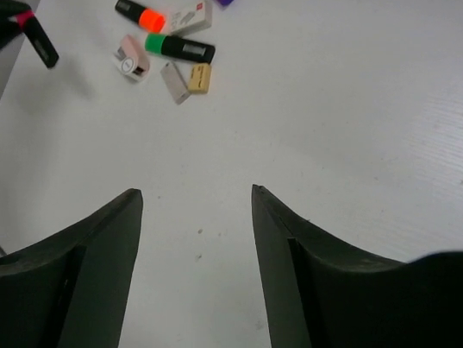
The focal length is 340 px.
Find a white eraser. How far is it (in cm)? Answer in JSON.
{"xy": [192, 18], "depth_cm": 41.5}
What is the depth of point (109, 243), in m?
0.102
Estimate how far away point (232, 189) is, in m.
0.361
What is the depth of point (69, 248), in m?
0.082
